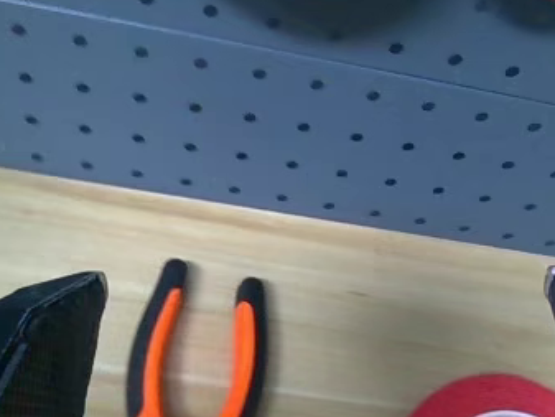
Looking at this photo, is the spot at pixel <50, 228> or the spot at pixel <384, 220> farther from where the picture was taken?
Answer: The spot at pixel <384, 220>
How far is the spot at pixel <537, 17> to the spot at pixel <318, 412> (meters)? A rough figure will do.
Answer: About 0.18 meters
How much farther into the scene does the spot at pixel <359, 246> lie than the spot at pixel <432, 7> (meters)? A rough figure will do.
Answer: About 0.08 meters
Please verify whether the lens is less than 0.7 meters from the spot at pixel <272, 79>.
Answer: Yes
